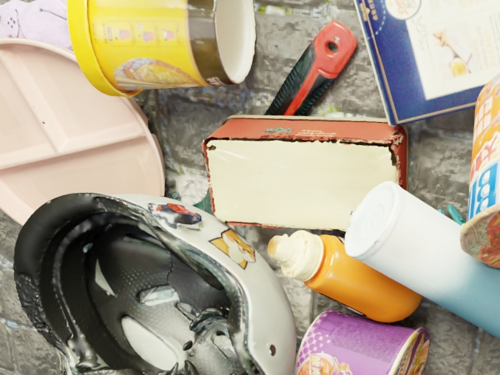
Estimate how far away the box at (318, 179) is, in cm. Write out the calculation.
Opposite edges: (206, 168), (407, 178)
Actual size ≈ 17.2 cm
Apparent size = √((407 - 206)² + (178 - 168)²) = 201 px
Focal length ≈ 680 px
Distance from the camera = focal length · actual size / apparent size = 680 · 17.2 / 201 = 58.2 cm
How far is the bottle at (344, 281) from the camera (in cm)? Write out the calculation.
Opposite edges: (273, 236), (415, 311)
Actual size ≈ 13.8 cm
Apparent size = √((415 - 273)² + (311 - 236)²) = 161 px
Distance from the camera = focal length · actual size / apparent size = 680 · 13.8 / 161 = 58.3 cm
